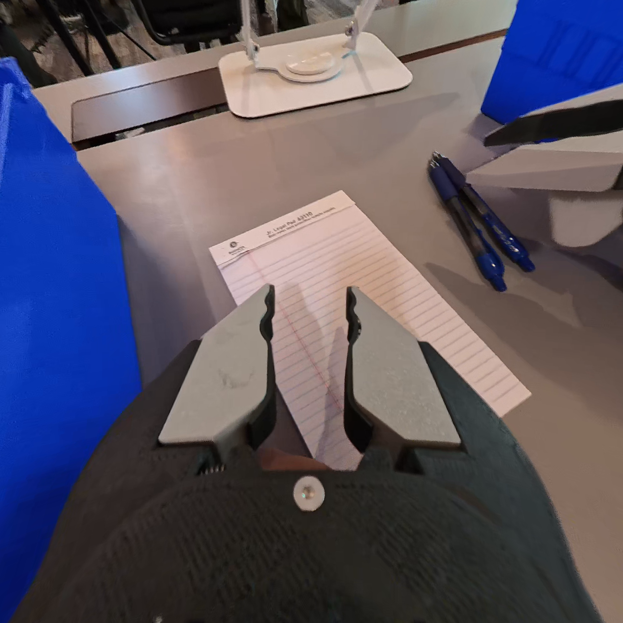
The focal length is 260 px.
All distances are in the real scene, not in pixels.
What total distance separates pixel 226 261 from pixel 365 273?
0.110 meters

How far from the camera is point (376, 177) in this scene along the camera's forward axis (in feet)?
0.809

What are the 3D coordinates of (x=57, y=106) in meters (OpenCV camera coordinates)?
(-0.321, -0.258, 0.330)

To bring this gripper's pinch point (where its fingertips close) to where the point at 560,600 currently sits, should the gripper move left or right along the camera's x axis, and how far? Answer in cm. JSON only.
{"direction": "right", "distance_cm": 3.9}

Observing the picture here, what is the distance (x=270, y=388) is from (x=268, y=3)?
2.806 metres

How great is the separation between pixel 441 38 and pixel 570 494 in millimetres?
538

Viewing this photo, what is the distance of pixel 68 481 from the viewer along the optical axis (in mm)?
93

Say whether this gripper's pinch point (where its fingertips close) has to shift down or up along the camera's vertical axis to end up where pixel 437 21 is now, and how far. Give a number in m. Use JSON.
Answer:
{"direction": "up", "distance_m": 0.424}

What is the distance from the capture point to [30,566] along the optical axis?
0.073m

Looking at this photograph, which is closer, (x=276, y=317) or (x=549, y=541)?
(x=549, y=541)

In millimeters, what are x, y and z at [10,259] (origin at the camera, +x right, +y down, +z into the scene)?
(-116, -20, 101)

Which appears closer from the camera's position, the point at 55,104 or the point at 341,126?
the point at 341,126

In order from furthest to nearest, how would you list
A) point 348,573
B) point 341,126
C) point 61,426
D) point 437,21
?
1. point 437,21
2. point 341,126
3. point 61,426
4. point 348,573

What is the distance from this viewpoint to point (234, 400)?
7.2 cm

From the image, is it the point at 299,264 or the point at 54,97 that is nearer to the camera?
the point at 299,264

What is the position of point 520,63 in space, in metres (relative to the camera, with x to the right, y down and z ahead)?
(0.188, -0.222, 0.234)

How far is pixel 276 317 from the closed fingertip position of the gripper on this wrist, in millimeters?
45

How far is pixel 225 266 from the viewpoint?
0.677ft

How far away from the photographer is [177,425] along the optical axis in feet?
0.216

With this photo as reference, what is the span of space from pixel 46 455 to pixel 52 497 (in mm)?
13

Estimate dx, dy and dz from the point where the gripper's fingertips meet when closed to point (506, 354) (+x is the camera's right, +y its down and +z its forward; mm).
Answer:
(124, 42, 14)

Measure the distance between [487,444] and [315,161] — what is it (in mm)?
271

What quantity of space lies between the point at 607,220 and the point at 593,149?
0.042 metres

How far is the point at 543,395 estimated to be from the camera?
15.4cm

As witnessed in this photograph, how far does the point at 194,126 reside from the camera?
0.298 m

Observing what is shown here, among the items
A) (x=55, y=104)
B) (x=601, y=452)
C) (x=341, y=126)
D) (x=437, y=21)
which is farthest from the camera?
(x=437, y=21)

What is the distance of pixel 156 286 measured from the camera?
0.201 m
